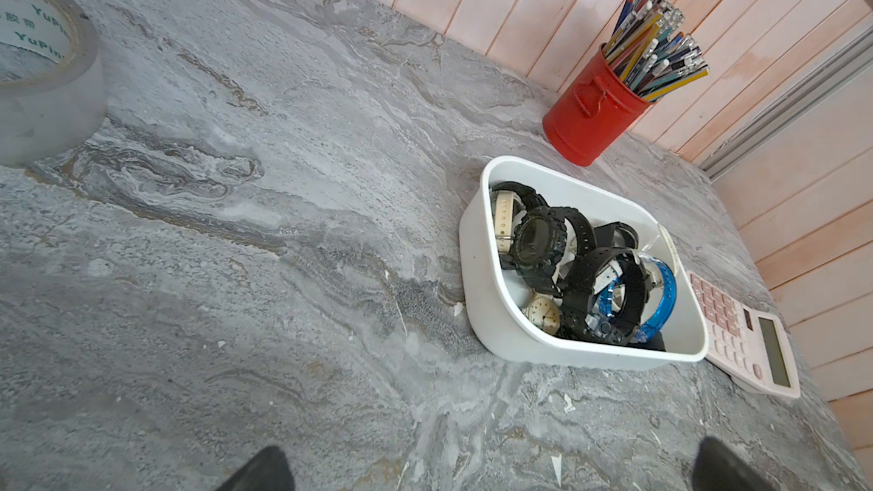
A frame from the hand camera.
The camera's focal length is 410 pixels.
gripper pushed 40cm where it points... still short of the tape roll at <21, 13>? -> Nope
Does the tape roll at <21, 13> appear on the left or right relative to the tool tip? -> Pretty sure it's left.
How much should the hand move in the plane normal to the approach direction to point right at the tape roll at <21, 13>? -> Go 26.8cm to the left and 8.6cm up.
